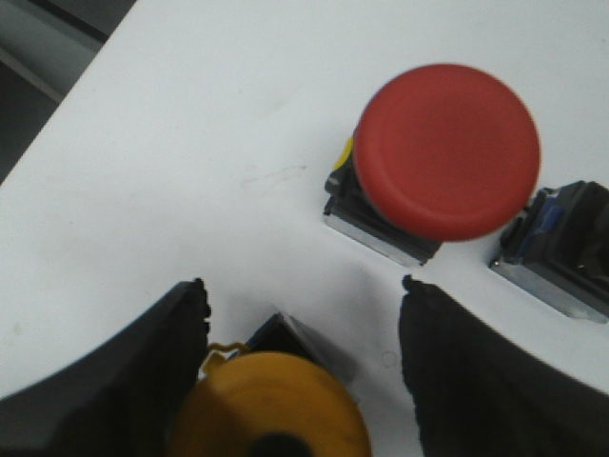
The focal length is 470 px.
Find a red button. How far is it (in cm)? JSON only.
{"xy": [447, 143], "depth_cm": 9.6}
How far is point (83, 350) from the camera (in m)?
0.16
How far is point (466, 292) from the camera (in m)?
0.17
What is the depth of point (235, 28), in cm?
18.2
